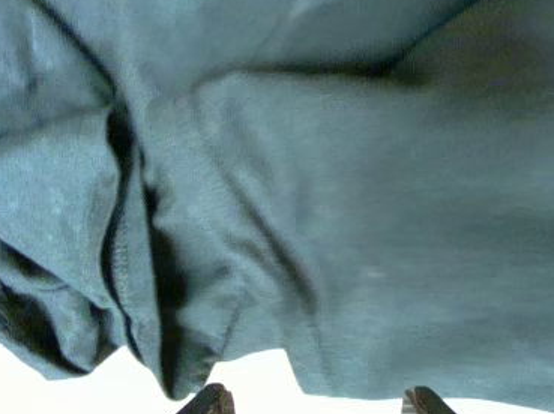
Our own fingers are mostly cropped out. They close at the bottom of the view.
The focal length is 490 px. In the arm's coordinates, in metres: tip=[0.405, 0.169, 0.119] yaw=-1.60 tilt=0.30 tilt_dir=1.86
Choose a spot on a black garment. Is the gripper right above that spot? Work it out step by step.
Black garment: pixel (248, 185)
Where the gripper would land: (403, 174)
Offset right in the picture ≈ -0.052 m
Offset up in the picture ≈ 0.003 m
Picture right, in the arm's axes = (cos(yaw), sin(yaw)) = (cos(-1.60), sin(-1.60)) = (-0.029, -1.000)
Picture up, in the arm's axes = (-sin(yaw), cos(yaw)) = (1.000, -0.029)
Move = offset right * picture right + offset up * picture up = -0.052 * (-0.029, -1.000) + 0.003 * (1.000, -0.029) = (0.005, 0.052) m
New position = tip + move = (0.405, 0.169) + (0.005, 0.052) = (0.410, 0.221) m
Distance to move = sqrt(0.005^2 + 0.052^2) = 0.052 m
Lined up (within 0.02 m)? 0.052 >= 0.02, so no
